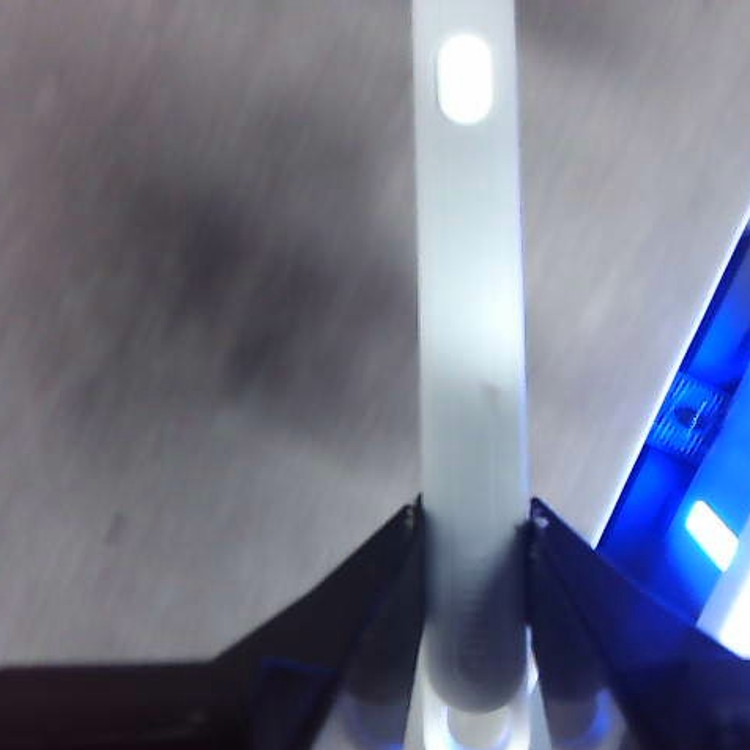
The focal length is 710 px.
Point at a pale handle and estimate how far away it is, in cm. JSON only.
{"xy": [467, 315], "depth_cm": 11.4}
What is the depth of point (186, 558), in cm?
24.9
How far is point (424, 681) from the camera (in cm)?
11.9
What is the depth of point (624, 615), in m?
0.088
